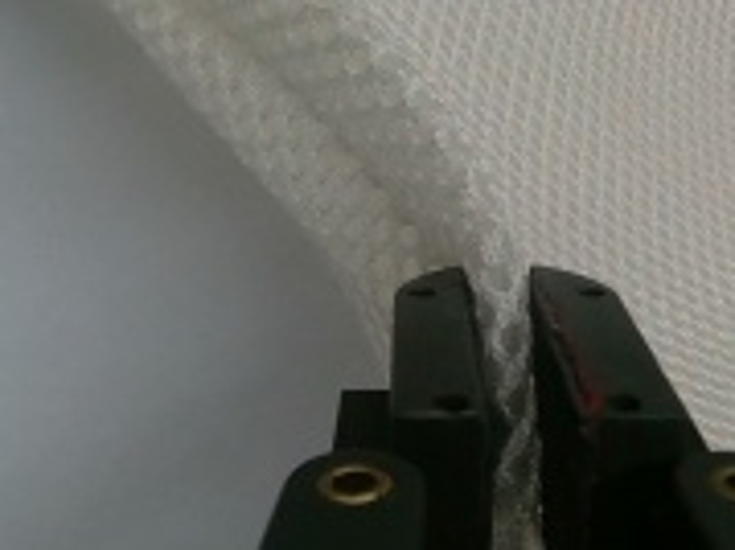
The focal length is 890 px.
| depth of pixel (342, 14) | 13.9cm. |
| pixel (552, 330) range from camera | 10.0cm. |
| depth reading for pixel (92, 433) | 15.5cm. |
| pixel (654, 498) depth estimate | 7.9cm. |
